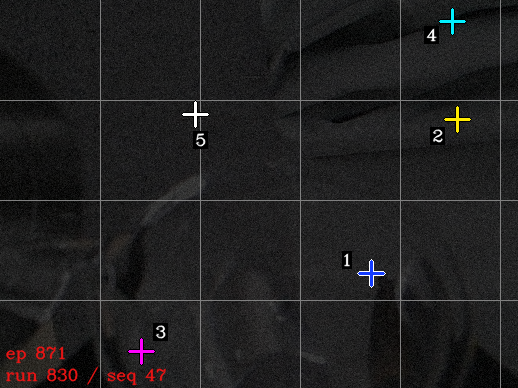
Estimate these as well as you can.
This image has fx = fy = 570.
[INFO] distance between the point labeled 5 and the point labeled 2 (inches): 8.6
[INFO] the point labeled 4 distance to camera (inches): 18.4
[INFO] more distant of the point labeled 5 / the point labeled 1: point labeled 5
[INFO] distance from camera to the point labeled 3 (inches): 3.7
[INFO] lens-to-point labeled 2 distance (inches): 18.7
